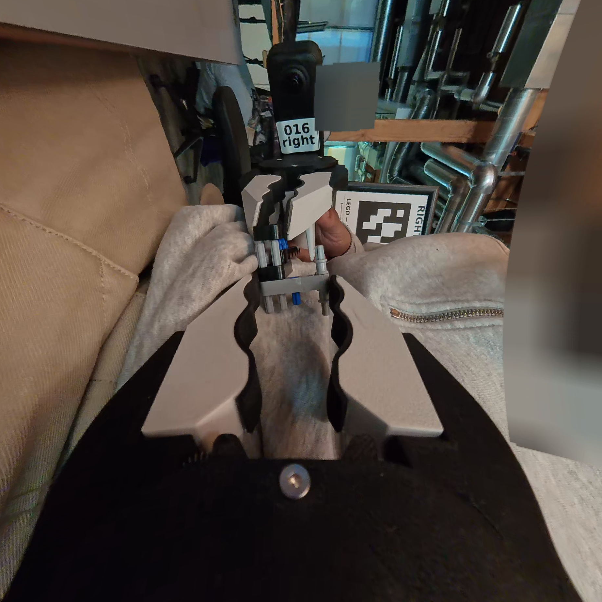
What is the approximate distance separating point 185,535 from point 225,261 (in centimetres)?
10.4

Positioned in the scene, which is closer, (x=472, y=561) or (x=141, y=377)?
(x=472, y=561)

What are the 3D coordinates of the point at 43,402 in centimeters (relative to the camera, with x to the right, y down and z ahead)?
(-7.9, 3.1, 8.1)

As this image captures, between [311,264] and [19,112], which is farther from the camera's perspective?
[311,264]

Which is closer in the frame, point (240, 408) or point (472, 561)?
point (472, 561)

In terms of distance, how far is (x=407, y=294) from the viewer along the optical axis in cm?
19.3

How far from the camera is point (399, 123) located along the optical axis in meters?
2.55

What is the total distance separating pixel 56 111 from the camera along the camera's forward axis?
11.8 centimetres

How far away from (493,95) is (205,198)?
3497 millimetres

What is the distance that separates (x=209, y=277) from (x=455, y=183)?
10.197ft

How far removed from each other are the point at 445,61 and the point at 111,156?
507.1cm

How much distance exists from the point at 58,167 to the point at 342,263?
0.600ft

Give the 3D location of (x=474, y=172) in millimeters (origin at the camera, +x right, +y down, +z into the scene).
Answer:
(1492, -1109, 2273)

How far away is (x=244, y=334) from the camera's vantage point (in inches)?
3.80

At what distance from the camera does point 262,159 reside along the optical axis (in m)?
1.82

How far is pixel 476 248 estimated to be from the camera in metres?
0.23

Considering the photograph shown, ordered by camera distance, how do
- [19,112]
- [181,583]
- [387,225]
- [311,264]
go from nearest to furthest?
[181,583]
[19,112]
[311,264]
[387,225]

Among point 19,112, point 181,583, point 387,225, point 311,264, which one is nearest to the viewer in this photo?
point 181,583

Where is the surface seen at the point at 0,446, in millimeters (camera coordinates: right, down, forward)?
(-81, 39, 70)

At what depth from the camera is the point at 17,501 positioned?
0.08 meters

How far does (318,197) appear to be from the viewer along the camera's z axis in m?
0.18

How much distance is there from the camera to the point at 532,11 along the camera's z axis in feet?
6.22

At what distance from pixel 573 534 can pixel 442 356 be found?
85 mm
